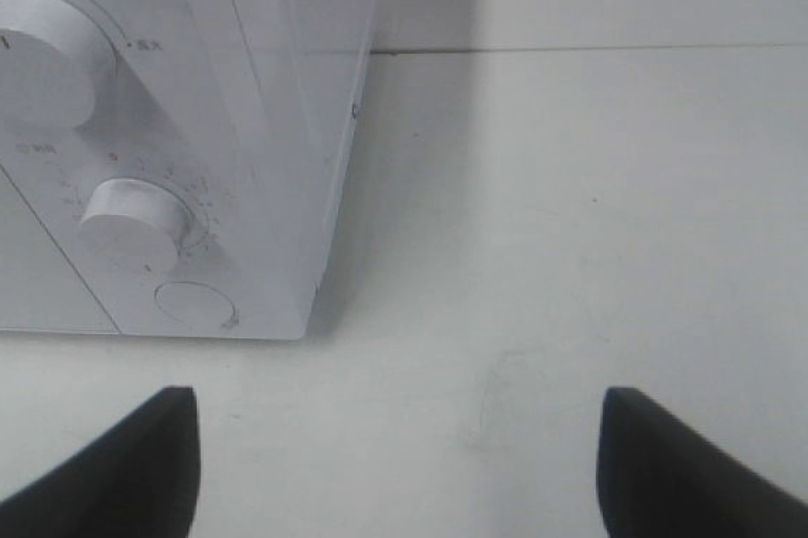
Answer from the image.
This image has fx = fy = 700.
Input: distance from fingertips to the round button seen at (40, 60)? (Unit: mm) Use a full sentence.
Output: The round button seen at (40, 60) lies roughly 152 mm from the fingertips.
